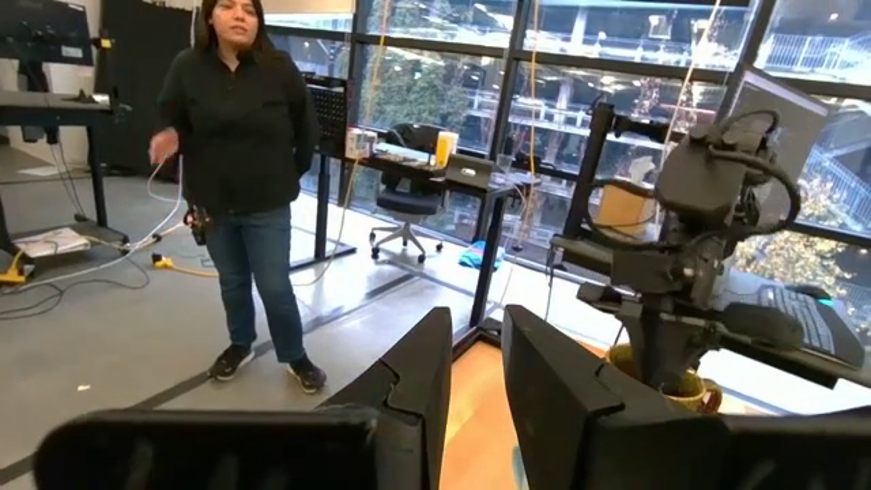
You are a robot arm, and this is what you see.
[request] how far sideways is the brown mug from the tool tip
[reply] Estimate: 253 millimetres right.
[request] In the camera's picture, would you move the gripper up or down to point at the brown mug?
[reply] That's a move down.
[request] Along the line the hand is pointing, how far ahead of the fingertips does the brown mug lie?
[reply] 274 millimetres forward.
